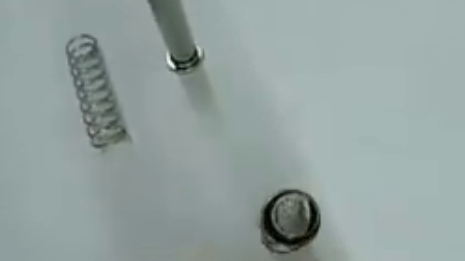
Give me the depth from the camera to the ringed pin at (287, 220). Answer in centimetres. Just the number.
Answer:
14.7
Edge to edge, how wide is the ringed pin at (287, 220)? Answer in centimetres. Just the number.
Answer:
2.2
